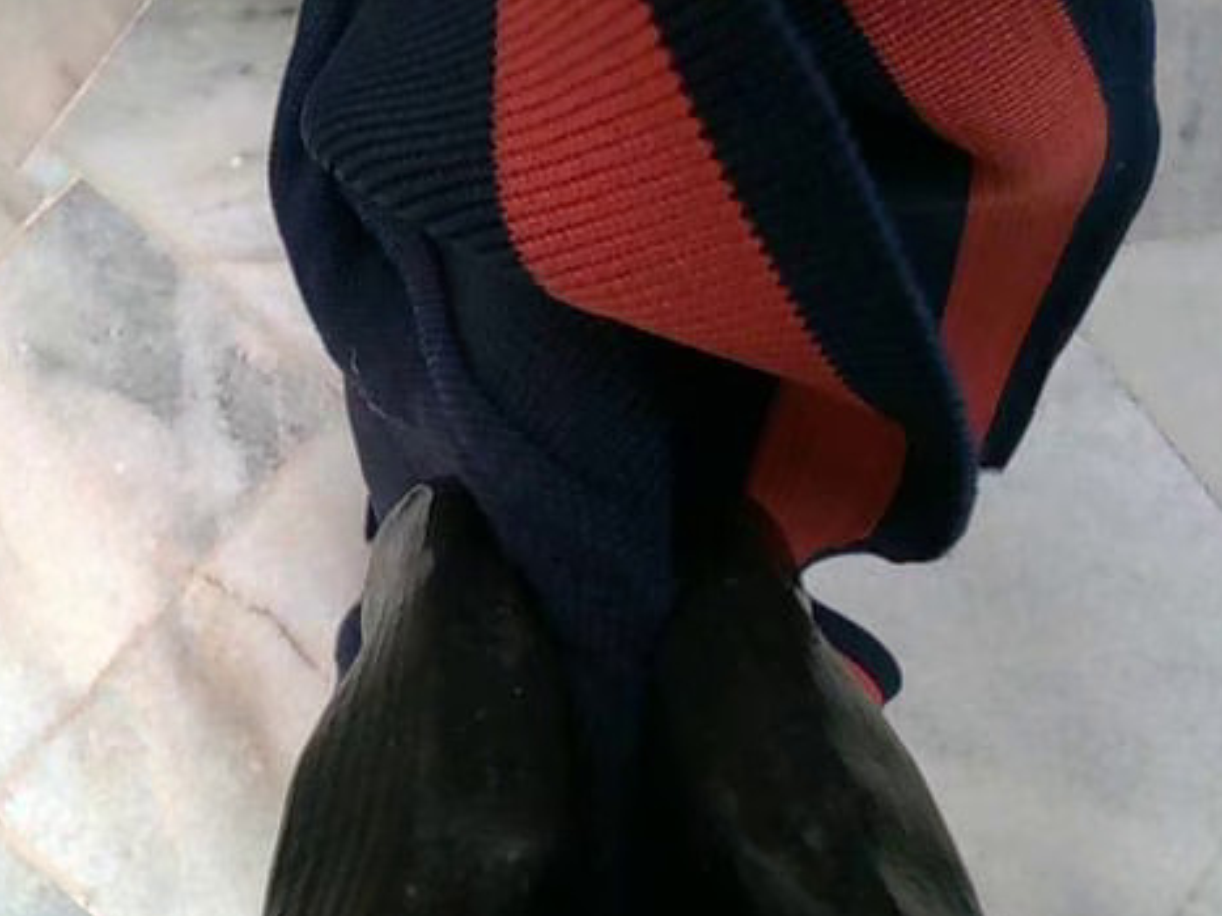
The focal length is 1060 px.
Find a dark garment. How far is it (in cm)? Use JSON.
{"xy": [715, 153], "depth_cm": 5.7}
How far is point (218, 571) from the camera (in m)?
0.677
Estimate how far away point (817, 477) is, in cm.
8.5
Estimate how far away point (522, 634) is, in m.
0.063
